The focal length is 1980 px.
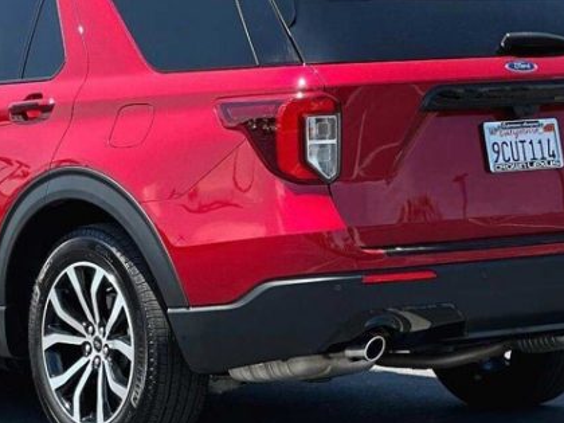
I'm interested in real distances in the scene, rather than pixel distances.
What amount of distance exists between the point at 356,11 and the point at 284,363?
4.15 feet

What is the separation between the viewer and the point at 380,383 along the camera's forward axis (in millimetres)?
9233

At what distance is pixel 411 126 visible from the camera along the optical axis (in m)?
6.85

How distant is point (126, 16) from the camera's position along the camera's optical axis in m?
7.29

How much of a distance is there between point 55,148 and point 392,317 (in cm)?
146

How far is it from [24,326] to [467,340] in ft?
5.90

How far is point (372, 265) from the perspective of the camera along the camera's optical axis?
22.0ft

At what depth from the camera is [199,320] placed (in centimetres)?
679

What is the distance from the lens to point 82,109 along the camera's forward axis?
286 inches

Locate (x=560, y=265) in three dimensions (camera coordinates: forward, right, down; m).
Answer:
(7.08, 0.99, 0.19)

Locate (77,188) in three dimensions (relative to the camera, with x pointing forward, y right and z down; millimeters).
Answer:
(7168, -745, -83)

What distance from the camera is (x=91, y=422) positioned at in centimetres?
733

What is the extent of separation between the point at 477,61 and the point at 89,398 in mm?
1898

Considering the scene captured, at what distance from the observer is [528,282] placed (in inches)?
276

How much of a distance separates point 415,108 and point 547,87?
58 cm

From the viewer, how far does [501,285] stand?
6936 mm

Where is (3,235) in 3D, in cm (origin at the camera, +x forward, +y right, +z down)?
(753, -107, 9)

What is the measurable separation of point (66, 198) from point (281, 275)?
0.99 m
